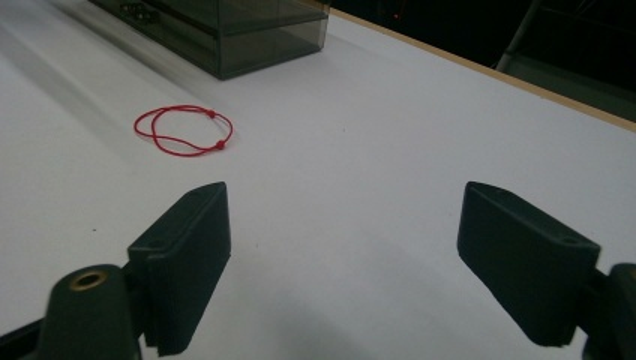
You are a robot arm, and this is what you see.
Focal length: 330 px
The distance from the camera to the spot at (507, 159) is 10 in.
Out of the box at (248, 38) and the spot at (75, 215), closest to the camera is the spot at (75, 215).
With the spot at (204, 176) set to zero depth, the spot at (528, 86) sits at 9 in.
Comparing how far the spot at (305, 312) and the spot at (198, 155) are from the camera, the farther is the spot at (198, 155).
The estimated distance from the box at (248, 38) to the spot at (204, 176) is 5 in.
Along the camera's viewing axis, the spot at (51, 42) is 11 in out.
